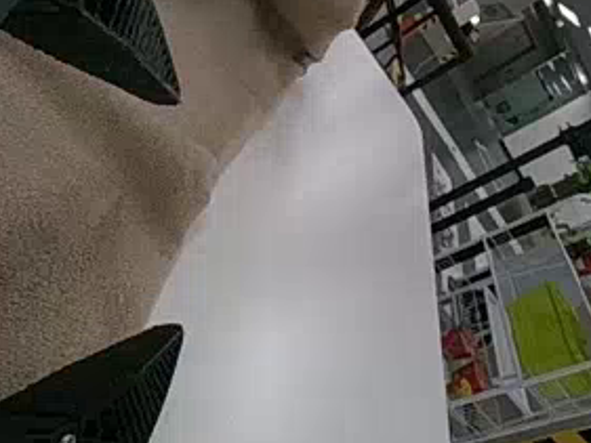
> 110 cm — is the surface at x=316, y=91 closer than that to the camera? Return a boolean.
true
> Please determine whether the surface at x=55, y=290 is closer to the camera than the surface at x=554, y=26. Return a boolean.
true
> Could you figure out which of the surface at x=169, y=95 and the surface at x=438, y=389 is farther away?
surface at x=438, y=389
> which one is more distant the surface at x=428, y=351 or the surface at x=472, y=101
surface at x=472, y=101
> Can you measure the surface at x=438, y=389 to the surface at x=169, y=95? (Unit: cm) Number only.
44.4
